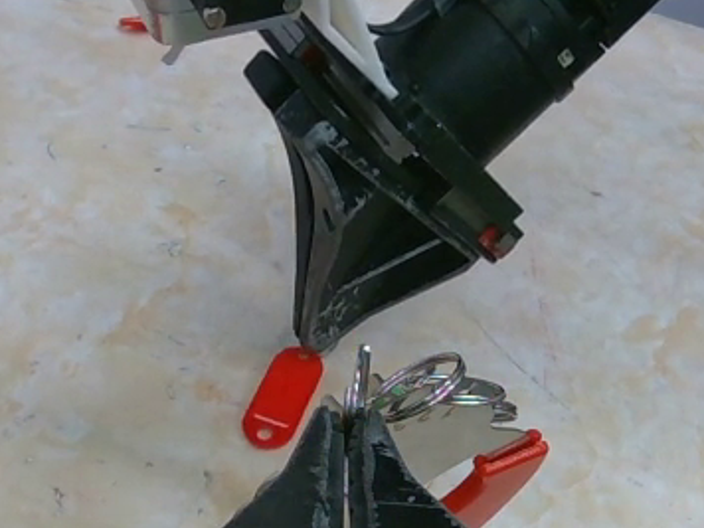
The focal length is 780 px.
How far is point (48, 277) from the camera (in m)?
0.350
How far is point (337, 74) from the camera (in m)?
0.230
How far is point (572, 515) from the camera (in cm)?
30.3
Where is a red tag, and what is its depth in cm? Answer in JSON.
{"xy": [285, 390], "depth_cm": 31.5}
